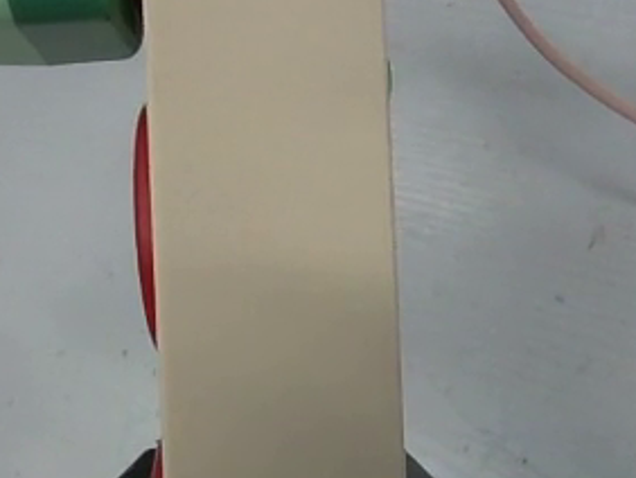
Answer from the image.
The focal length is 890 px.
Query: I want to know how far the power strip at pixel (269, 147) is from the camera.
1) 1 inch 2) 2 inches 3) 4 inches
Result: 3
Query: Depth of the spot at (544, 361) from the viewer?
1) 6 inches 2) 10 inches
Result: 2
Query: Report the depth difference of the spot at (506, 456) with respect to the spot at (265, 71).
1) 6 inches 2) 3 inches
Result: 1
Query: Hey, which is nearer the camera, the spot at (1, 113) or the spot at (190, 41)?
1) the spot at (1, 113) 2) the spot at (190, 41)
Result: 2
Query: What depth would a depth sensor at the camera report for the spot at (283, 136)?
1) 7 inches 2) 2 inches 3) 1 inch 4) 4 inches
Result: 4
